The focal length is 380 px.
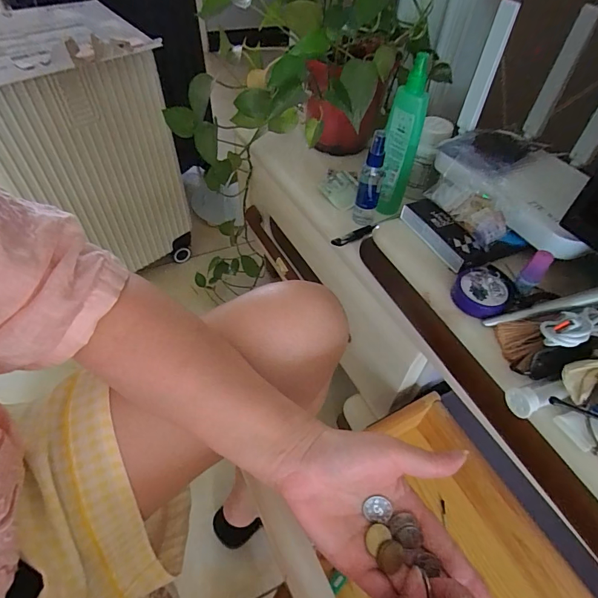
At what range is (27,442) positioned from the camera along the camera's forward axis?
1.047 feet

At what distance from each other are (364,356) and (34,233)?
0.469 m

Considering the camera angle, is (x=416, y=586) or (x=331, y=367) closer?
(x=416, y=586)

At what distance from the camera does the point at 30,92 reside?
603mm

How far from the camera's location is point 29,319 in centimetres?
23.4

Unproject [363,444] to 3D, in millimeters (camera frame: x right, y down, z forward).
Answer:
(45, 101, 268)

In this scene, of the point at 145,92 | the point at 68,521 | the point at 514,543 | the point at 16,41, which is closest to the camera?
the point at 68,521

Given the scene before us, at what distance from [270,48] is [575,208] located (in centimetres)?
48.4

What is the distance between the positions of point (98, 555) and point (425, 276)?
1.334ft

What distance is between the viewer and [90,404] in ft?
1.095

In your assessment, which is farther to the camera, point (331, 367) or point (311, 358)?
point (331, 367)

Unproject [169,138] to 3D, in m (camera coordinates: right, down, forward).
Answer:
(-0.288, -0.357, 0.859)

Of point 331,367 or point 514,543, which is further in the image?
point 514,543

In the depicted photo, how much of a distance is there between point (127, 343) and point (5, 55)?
1.859 ft

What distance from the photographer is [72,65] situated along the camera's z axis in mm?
583

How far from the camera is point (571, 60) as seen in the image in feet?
1.477

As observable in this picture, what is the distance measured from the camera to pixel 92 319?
27.5 centimetres

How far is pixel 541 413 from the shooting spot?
12.21 inches

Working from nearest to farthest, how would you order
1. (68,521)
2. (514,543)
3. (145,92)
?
(68,521), (514,543), (145,92)

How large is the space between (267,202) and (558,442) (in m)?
0.643

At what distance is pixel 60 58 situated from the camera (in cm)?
56.9

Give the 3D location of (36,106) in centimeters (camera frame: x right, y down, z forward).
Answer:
(-42.7, -31.2, 62.4)

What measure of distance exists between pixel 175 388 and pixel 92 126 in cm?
62.8
